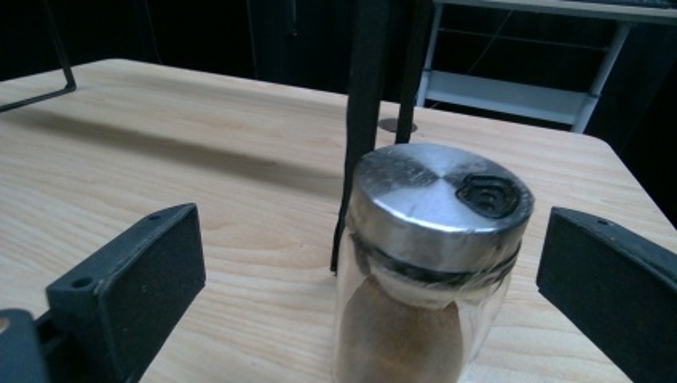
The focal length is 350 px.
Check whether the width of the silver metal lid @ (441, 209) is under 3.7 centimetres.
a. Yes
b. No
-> b
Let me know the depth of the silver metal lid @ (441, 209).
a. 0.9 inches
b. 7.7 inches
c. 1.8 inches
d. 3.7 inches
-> d
